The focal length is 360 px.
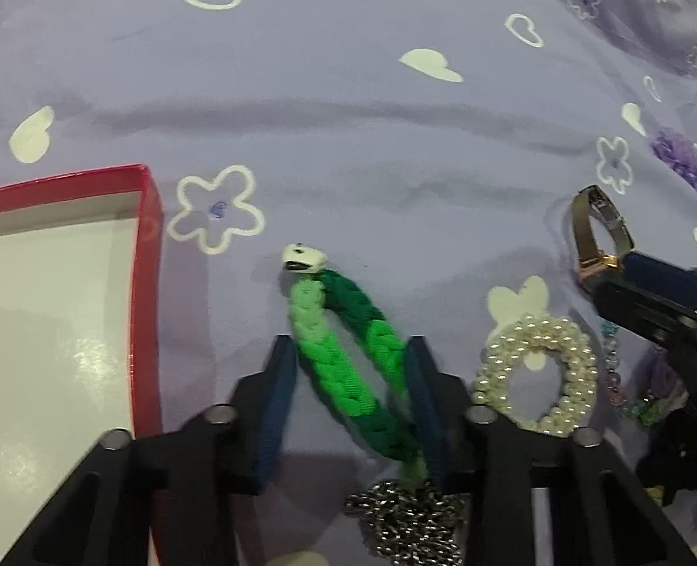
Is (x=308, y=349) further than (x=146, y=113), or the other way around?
(x=146, y=113)

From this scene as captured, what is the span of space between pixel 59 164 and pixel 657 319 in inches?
11.37

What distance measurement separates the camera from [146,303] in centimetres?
11.1

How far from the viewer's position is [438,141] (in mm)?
166

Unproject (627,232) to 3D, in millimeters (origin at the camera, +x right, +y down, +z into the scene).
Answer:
(166, -26, 168)

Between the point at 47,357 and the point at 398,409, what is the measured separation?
5.54 inches

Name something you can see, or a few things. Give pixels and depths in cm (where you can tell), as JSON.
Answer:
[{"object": "red box", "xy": [146, 221], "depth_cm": 11.5}, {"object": "green braided bracelet", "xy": [349, 356]}]

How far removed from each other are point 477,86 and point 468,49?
3.9cm

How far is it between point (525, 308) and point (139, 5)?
0.935ft

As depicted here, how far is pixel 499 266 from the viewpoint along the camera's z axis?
152 millimetres

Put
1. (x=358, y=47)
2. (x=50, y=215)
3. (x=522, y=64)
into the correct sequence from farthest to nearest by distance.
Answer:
(x=522, y=64), (x=358, y=47), (x=50, y=215)

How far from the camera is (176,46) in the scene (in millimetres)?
156

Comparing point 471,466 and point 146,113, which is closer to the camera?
point 471,466

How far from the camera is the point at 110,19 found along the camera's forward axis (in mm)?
148

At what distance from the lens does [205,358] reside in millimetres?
123

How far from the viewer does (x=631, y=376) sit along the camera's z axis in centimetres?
14.4

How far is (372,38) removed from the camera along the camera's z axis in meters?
0.179

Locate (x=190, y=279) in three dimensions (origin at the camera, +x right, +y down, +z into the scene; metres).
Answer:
(-0.062, -0.001, 0.133)
